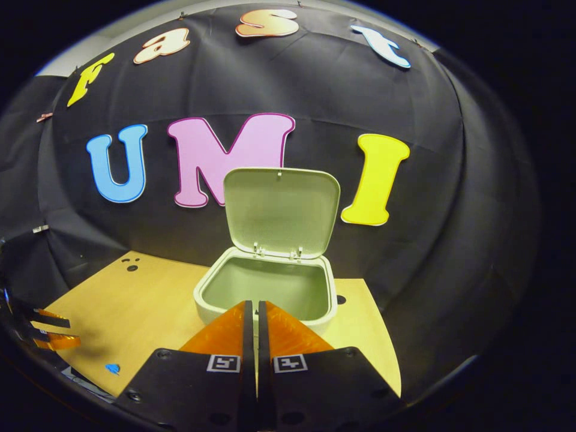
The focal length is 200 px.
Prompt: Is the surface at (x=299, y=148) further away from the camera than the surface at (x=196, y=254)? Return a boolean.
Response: False

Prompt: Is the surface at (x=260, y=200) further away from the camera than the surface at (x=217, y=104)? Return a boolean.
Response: False

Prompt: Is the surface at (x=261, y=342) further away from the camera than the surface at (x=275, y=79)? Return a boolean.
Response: False

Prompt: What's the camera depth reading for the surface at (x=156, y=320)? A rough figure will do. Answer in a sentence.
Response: The surface at (x=156, y=320) sits about 37 cm away.

